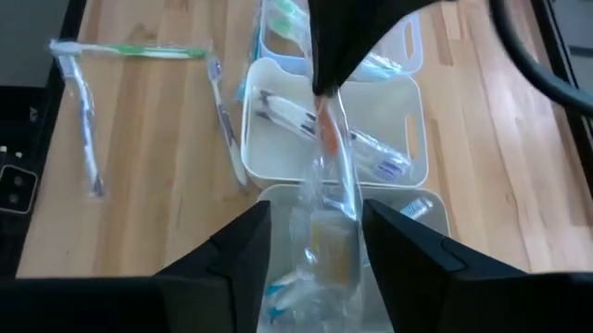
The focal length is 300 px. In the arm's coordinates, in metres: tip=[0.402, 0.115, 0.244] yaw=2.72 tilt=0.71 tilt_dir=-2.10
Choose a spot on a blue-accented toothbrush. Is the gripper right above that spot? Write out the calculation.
Blue-accented toothbrush: pixel (215, 68)
Where the gripper would land: (284, 253)
Gap right in the picture ≈ -0.096 m
Gap up in the picture ≈ 0.233 m
Picture right, in the arm's axes = (cos(yaw), sin(yaw)) = (cos(2.72), sin(2.72)) = (-0.912, 0.409)
Picture up, in the arm's axes = (-sin(yaw), cos(yaw)) = (-0.409, -0.912)
Move = gap right × picture right + gap up × picture up = -0.096 × (-0.912, 0.409) + 0.233 × (-0.409, -0.912) = (-0.008, -0.252) m
Target = tip + move = (0.402, 0.115) + (-0.008, -0.252) = (0.394, -0.137) m
Distance to move = √((-0.008)² + (-0.252)²) = 0.252 m
Lined up (within 0.02 m)? 0.252 ≥ 0.02, so no
